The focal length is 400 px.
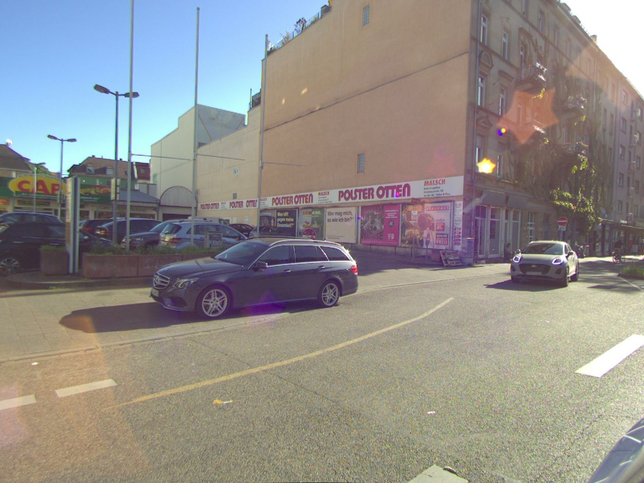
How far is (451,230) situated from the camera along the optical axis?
71.8ft

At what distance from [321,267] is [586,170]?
3400cm

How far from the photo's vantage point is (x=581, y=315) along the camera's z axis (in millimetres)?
8022

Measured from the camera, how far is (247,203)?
4389 cm

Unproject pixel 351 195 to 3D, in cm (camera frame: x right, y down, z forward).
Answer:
(213, -319, 2898)

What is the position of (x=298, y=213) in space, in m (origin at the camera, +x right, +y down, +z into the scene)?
(-2.04, -2.39, 34.80)

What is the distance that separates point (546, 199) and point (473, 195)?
10.1 metres

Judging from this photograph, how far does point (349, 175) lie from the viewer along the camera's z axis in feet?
95.7

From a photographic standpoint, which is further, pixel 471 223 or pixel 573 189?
pixel 573 189

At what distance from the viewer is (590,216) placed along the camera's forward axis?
35.0 m

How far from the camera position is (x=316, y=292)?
9.01m

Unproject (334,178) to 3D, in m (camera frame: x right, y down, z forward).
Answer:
(0.93, -4.67, 30.63)

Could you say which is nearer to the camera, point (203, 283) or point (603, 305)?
point (203, 283)

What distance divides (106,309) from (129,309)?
1.36ft

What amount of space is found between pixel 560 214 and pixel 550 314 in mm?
26511

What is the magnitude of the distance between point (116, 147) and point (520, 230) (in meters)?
24.1

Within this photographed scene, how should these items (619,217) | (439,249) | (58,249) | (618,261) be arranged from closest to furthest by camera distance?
1. (58,249)
2. (439,249)
3. (618,261)
4. (619,217)

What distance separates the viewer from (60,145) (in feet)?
82.7

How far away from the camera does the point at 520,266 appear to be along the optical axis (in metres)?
14.3

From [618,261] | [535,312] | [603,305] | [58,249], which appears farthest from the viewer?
[618,261]

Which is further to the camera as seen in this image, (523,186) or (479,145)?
(523,186)

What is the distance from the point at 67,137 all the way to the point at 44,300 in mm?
21852

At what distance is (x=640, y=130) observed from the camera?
46.5m
